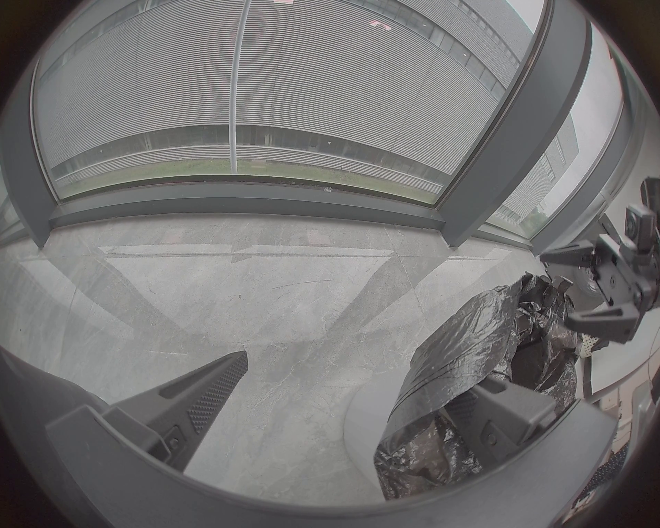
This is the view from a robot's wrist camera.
Need the closer of point (392, 330) and point (453, 293) to the camera. -> Should be point (392, 330).
How far is point (454, 123) located from point (392, 330) (m)? Round it. -> Close to 0.57 m.
Which is more close to camera, point (278, 301) or point (373, 202)? -> Going with point (278, 301).
From the camera, how far is point (454, 123) (m)? Round it. -> I'd estimate 0.36 m.
What's the camera's distance to point (165, 299) (m)? Round it. -> Looks like 0.24 m.
